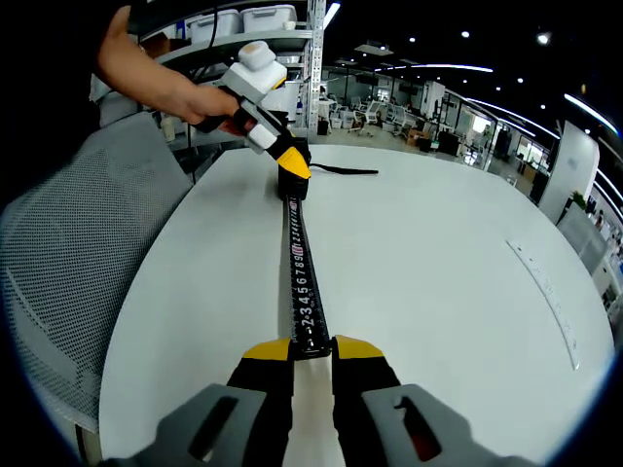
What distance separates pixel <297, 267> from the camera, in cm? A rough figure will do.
17 cm

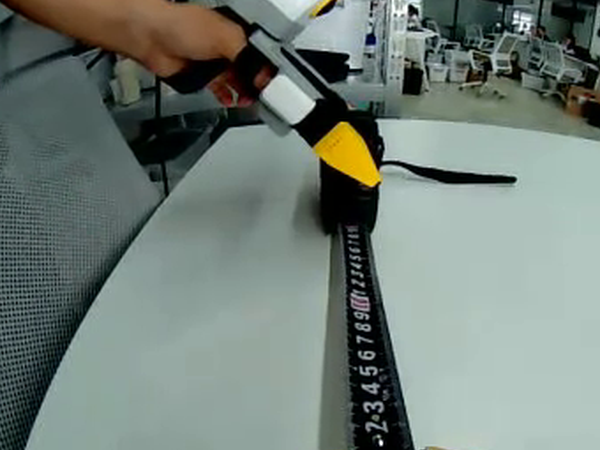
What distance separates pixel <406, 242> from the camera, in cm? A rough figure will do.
28 cm

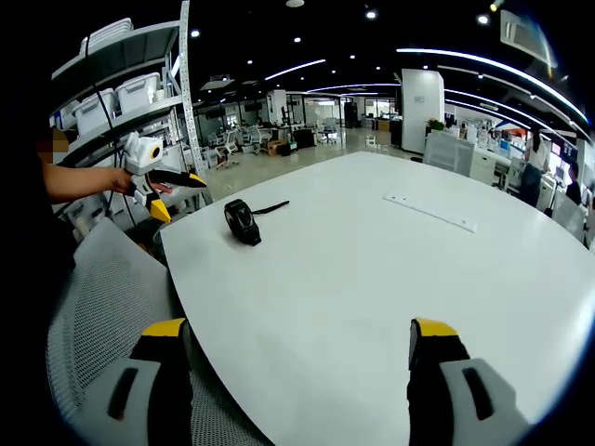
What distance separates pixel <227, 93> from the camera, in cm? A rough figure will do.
487 cm

